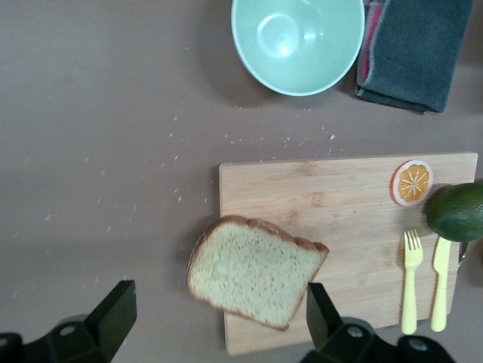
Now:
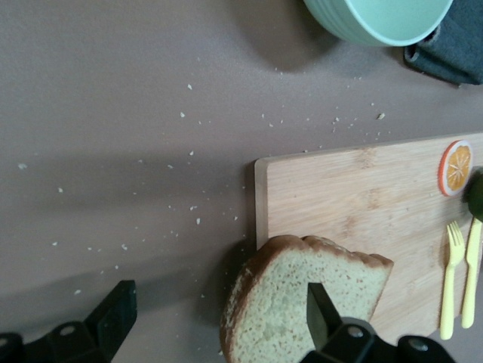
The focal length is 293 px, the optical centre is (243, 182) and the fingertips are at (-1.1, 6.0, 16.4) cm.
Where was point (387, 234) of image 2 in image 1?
[333, 229]
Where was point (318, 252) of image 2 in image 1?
[253, 229]
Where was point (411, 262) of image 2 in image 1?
[362, 257]
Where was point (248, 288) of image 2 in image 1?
[200, 243]
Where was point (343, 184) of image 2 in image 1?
[286, 185]
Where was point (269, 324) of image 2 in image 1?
[218, 271]
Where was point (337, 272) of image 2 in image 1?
[271, 246]
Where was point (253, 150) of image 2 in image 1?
[219, 158]
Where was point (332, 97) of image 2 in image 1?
[283, 123]
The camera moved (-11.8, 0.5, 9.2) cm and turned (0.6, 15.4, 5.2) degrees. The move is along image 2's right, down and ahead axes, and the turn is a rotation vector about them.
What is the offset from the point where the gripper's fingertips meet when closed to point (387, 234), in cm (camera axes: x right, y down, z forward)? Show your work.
In image 1: (333, 229)
Lens distortion: small
Without the rotation = (333, 229) rotated by (-0.6, -15.4, -5.2) degrees = (256, 225)
Shift in x = 256 - 387 = -131 px
Pixels from centre = 256 - 243 = 13 px
Depth = (focal length * move right - pixels from centre * move ahead) / shift = (293 * (-11.8) - 13 * 9.2) / (-131) = (-3457.4 - 119.6) / (-131) = -3577 / (-131) = 27.3 cm
Right of the camera ~ 13.6 cm
Down from the camera ~ 4.8 cm
From the fingertips = (right, down, depth) - fingertips = (13.6, 4.8, 27.3) - (-1.1, 6.0, 16.4) = (14.7, -1.2, 10.9) cm
Would closing now pinch that exact spot? no
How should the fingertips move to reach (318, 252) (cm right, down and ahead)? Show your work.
In image 1: (253, 229)
Lens distortion: small
Without the rotation = (253, 229) rotated by (-0.6, -15.4, -5.2) degrees = (178, 236)
Shift in x = 178 - 318 = -140 px
Pixels from centre = 178 - 243 = -65 px
Depth = (focal length * move right - pixels from centre * move ahead) / shift = (293 * (-11.8) - (-65) * 9.2) / (-140) = (-3457.4 - (-598)) / (-140) = -2859.4 / (-140) = 20.4 cm
Right of the camera = (x - centre x) * depth / focal length = (318 - 243) * 20.4 / 293 = 5.2 cm
Down from the camera = (y - centre y) * depth / focal length = (252 - 182) * 20.4 / 293 = 4.9 cm
From the fingertips = (right, down, depth) - fingertips = (5.2, 4.9, 20.4) - (-1.1, 6.0, 16.4) = (6.3, -1.1, 4.0) cm
Would closing now pinch that exact spot? no
